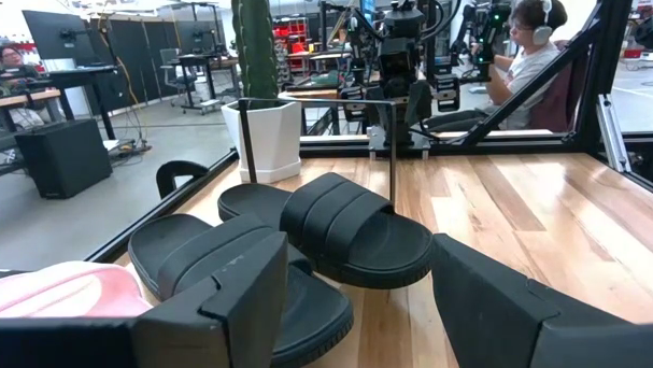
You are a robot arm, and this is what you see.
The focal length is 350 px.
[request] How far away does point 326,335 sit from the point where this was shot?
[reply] 210 millimeters.
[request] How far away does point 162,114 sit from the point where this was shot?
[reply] 5812 millimeters.
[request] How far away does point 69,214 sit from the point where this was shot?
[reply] 2736 millimeters.
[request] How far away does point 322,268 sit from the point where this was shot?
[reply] 309 millimeters.
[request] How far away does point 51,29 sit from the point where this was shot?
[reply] 3423 millimeters.
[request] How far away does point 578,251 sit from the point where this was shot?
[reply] 395 millimeters.
